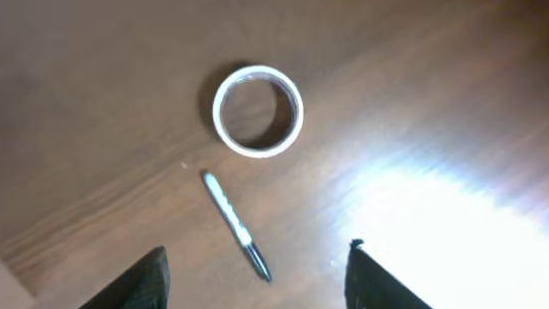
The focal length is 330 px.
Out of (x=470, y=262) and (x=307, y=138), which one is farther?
(x=470, y=262)

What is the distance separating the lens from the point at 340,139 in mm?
360

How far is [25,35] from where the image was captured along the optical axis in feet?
1.00

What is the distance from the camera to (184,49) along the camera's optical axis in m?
0.33

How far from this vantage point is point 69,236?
1.072 feet

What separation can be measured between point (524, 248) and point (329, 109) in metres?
0.29

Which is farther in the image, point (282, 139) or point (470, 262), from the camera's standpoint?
point (470, 262)

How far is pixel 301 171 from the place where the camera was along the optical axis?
0.36 meters

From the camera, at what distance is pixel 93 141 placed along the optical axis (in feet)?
1.06

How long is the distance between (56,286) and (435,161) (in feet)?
1.41

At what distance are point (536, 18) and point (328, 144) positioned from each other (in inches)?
11.14

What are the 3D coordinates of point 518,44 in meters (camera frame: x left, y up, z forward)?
(-0.279, 0.126, 0.382)

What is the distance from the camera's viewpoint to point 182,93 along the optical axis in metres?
0.33

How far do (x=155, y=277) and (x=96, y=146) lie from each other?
0.940 ft

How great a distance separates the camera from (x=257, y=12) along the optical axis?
1.100 feet

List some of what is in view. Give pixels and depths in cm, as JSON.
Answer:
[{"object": "tape", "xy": [256, 111], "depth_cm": 34.4}]

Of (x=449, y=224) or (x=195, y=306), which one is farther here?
(x=449, y=224)

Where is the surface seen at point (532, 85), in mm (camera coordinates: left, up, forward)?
(-298, 80, 388)
